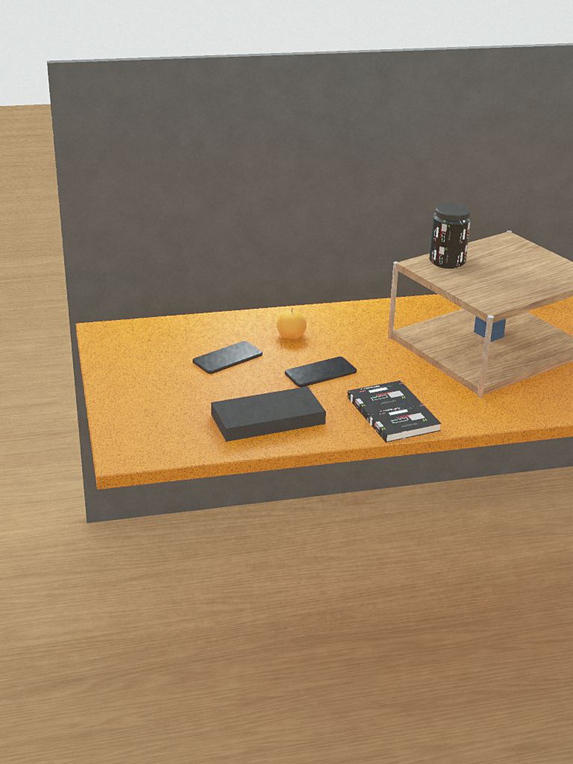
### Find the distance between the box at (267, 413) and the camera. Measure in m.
2.15 metres, roughly.

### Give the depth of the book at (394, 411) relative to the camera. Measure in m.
Maybe 2.19 metres.

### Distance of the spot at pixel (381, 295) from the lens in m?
2.93 metres from the camera.

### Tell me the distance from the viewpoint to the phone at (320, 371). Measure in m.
Around 2.34 metres.

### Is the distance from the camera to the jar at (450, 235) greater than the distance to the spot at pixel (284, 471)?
No.

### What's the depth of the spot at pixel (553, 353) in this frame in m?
The camera is 2.42 metres from the spot at pixel (553, 353).

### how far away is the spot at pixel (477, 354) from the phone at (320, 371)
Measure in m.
Somewhere around 0.35 metres.

